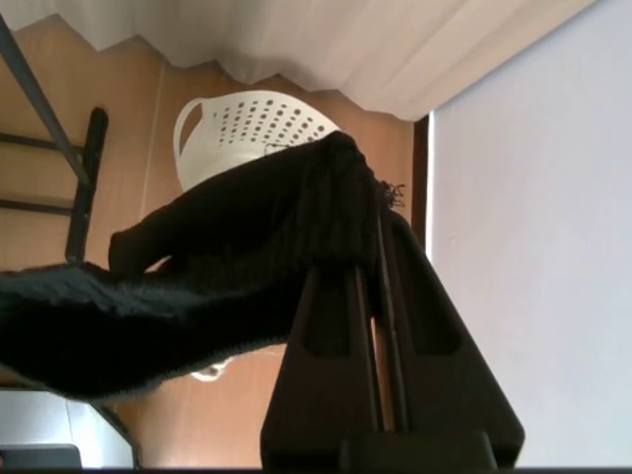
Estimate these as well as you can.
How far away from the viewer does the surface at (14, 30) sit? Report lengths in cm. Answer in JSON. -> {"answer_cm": 111.1}
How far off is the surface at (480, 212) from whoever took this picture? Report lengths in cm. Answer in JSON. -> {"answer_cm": 114.6}
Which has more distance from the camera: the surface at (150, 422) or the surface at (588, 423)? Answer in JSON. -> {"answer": "surface at (150, 422)"}
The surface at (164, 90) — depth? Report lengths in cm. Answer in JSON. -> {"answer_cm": 124.7}
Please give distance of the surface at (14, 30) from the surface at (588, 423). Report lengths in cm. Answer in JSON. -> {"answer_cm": 157.7}
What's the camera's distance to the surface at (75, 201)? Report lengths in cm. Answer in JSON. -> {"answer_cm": 110.5}
